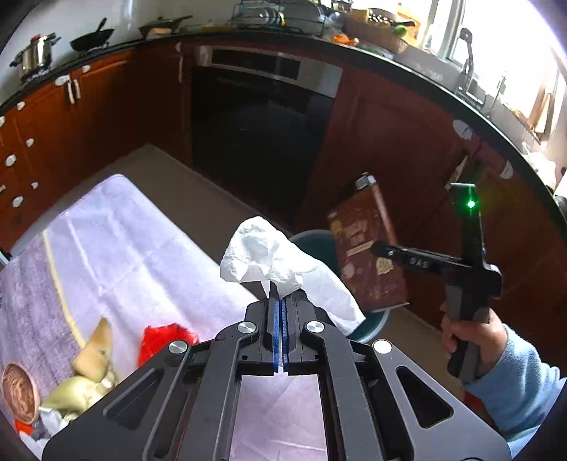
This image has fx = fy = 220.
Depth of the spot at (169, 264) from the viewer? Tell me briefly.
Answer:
About 266 millimeters.
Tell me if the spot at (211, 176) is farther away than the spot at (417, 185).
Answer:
Yes
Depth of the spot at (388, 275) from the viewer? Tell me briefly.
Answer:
Estimated at 247 millimeters.
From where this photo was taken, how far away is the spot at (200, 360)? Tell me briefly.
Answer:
65 millimeters.
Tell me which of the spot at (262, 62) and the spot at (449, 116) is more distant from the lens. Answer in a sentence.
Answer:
I'd go with the spot at (262, 62).
